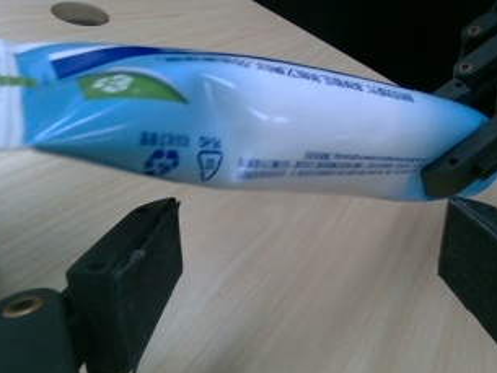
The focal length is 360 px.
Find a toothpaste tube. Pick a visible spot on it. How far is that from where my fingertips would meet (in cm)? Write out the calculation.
Where the fingertips would meet: at (307, 219), depth ≈ 11.4 cm
Toothpaste tube: at (215, 119), depth ≈ 8.6 cm
Ahead = object depth - fingertip depth = 8.6 - 11.4 = -2.8 cm
Right of the fingertips ≈ -2.4 cm
Down from the fingertips ≈ -2.6 cm
Total distance = √(ahead² + right² + down²) = √((-2.8)² + (-2.4)² + (-2.6)²) = 4.5 cm
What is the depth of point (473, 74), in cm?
15.4
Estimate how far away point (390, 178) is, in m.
0.128
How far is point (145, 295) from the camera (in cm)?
7.6
